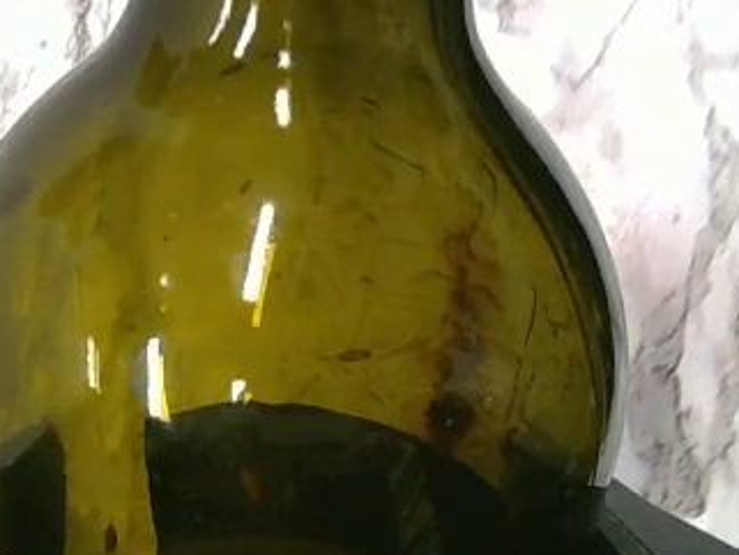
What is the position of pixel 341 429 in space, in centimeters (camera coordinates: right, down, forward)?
(-0.2, 1.2, 6.9)

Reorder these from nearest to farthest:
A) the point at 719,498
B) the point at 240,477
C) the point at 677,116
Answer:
the point at 240,477 → the point at 719,498 → the point at 677,116

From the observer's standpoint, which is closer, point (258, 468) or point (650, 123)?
point (258, 468)

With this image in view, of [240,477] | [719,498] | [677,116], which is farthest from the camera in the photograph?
[677,116]

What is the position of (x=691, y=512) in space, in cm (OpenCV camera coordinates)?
(8.4, 6.1, 23.6)

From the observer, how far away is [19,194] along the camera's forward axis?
0.078m

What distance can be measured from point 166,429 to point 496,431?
0.088ft

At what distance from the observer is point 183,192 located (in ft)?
0.236

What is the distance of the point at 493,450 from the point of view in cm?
7.5

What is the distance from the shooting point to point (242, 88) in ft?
0.241

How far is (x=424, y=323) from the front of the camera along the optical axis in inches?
2.85

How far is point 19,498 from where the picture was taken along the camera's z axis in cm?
7.3

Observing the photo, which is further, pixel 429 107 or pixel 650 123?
pixel 650 123

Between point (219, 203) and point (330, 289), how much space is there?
0.43 inches

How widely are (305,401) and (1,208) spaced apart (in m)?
0.034

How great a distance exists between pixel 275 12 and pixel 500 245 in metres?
0.026

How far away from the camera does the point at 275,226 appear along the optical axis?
71mm

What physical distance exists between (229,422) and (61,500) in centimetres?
1.6

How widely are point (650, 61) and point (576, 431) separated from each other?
21.8cm

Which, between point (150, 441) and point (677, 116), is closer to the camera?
point (150, 441)

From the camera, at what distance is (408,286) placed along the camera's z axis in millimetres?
72

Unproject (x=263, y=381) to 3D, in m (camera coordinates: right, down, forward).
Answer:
(-0.008, 0.008, 0.069)

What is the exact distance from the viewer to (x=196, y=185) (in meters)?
0.072
